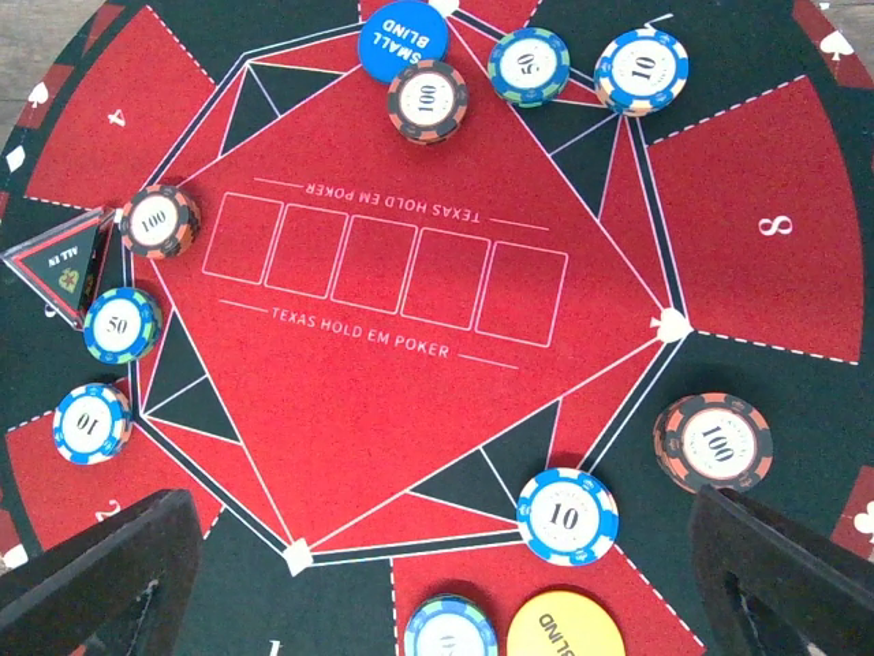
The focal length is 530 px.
- Answer true or false: in the wrist camera view, the gripper is to the left of the blue-and-white chip at pixel <566, 511>.
- True
- If the camera rolled a full turn around its lens axis, which side of the image would the blue disc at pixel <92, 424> be on, right or left?
- Left
- To help someone find the blue-and-white chip at pixel <566, 511>, should I tell them to look right of the blue disc in the image?
- Yes
